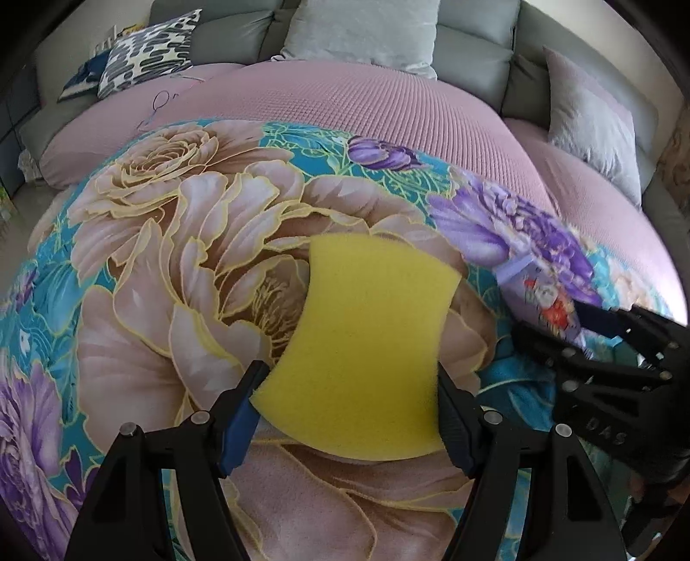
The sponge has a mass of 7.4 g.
i need the depth for the yellow sponge at (367, 345)
In inches, please. Reply in plain English.
I'd say 3.8 in.
the point at (461, 383) further from lens than the point at (263, 439)
Yes or no?
Yes
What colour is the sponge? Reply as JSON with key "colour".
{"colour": "yellow"}
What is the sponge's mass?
The sponge has a mass of 7.4 g.
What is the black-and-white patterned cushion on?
The patterned cushion is on the sofa.
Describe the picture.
A black gripper holds a yellow sponge over a floral-patterned surface, with a second gripper holding a small packet on the right and a grey sofa with pink covers behind.
